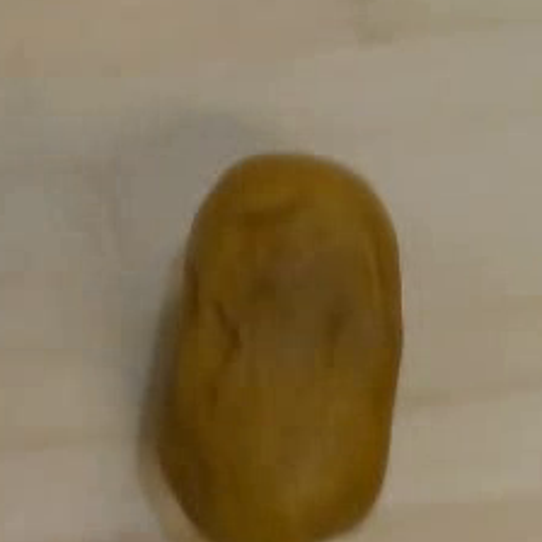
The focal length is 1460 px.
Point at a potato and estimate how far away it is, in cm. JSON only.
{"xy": [279, 361], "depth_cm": 31.3}
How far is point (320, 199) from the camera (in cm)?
32.4
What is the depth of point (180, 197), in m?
0.384
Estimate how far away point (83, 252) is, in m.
0.382
